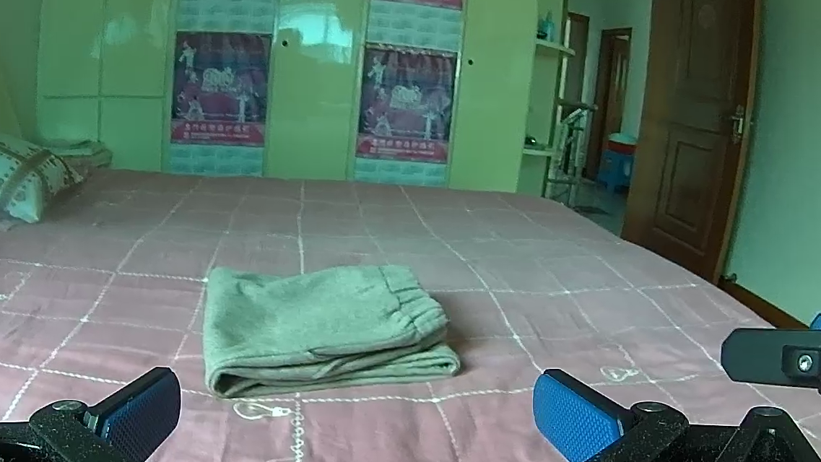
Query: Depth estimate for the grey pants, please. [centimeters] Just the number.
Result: 66.5
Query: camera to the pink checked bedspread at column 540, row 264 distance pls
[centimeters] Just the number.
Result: 103.3
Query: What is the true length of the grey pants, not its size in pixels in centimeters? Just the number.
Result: 30.1
